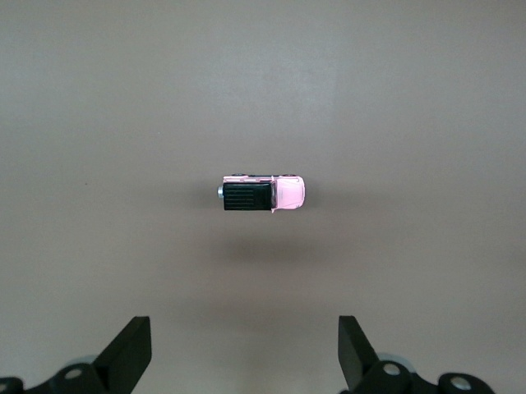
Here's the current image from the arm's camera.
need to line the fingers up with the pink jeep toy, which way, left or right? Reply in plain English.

Left, I think.

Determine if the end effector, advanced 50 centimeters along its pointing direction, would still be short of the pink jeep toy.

No

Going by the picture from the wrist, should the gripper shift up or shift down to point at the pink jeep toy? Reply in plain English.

Up, as the camera sees it.

